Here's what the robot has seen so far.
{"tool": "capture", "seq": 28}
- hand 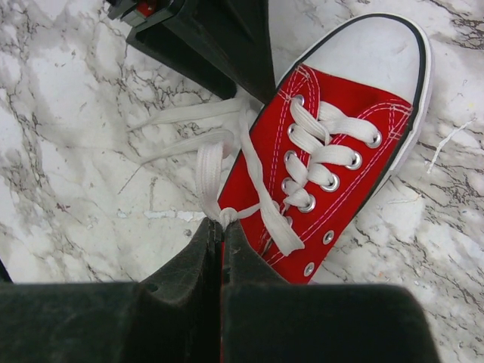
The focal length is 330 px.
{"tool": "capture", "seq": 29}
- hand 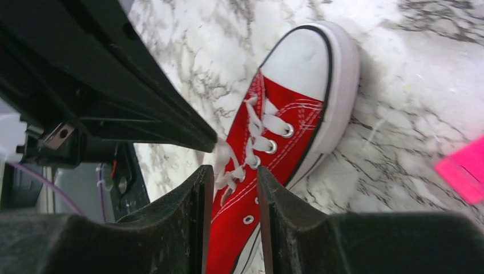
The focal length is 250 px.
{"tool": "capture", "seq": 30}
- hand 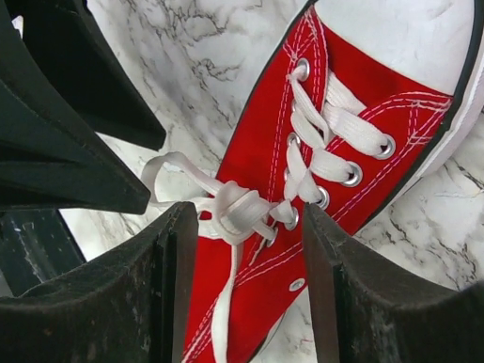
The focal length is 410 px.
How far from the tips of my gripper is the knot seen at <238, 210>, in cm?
2.6 cm from the fingertips.
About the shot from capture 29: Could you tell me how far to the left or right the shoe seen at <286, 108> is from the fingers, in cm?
It's 3.4 cm to the right.
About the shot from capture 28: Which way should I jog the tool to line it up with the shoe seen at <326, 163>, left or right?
I'd say right.
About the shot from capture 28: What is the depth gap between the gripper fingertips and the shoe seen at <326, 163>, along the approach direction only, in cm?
Roughly 3.4 cm ahead of the tips.
